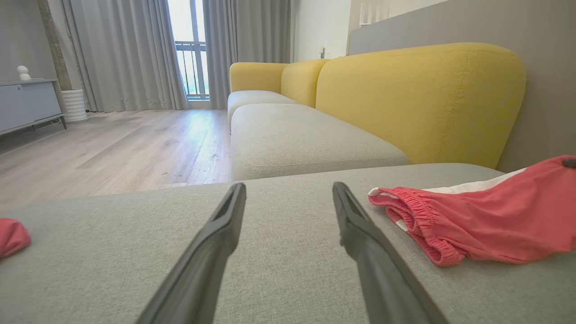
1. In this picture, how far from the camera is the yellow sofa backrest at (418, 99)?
Depth: 0.72 m.
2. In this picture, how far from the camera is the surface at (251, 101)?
Depth: 1.66 m.
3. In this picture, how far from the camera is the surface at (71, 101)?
Depth: 2.35 m.
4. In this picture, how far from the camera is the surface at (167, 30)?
Depth: 2.97 m.
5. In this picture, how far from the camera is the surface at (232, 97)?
Depth: 2.08 m.
